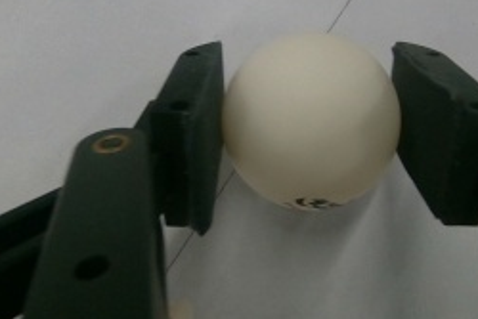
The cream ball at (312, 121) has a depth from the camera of 8.4 centimeters.
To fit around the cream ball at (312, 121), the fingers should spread 3.9 centimeters.
